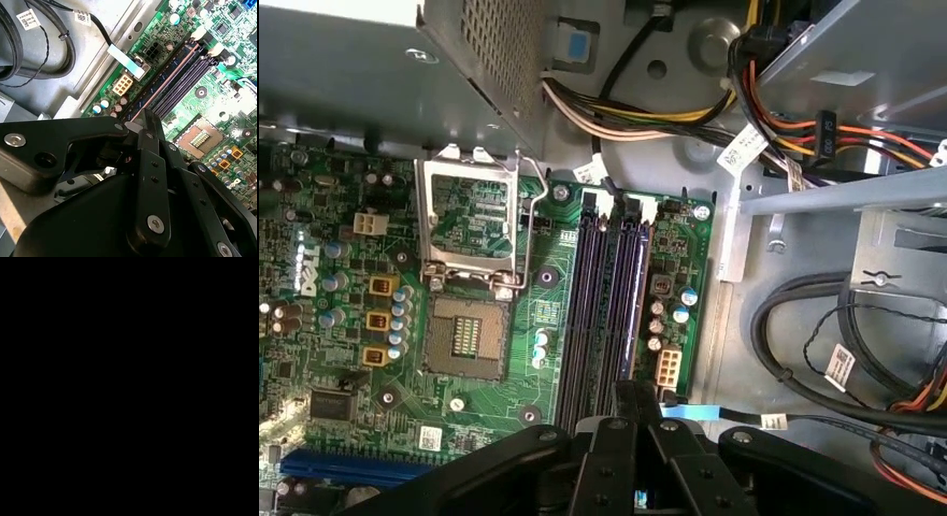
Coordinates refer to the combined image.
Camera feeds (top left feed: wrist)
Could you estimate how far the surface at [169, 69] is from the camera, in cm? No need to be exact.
Approximately 17cm.
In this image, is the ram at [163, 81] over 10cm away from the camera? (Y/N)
Y
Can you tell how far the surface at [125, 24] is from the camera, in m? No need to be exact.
About 0.19m.
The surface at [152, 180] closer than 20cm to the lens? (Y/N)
Y
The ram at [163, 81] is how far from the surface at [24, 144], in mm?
roughly 125mm
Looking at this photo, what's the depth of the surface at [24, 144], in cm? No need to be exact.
Roughly 7cm.
